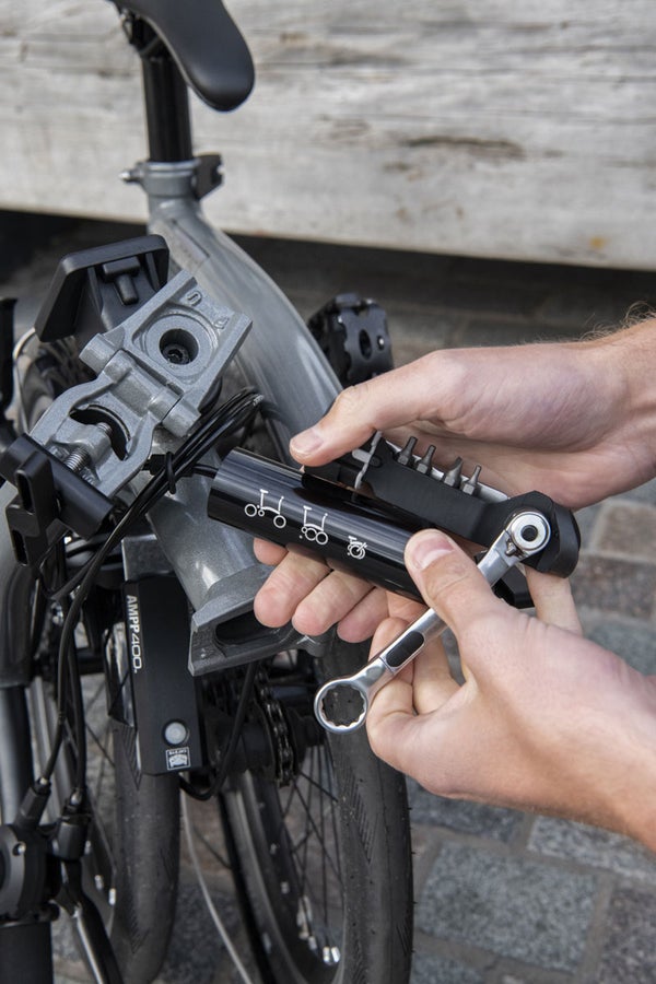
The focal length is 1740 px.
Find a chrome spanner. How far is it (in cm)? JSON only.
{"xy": [430, 623], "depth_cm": 79.7}
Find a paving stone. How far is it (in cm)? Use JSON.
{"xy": [508, 906], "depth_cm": 123.9}
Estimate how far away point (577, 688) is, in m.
0.76
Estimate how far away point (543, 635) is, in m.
0.78
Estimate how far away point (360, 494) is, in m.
0.82
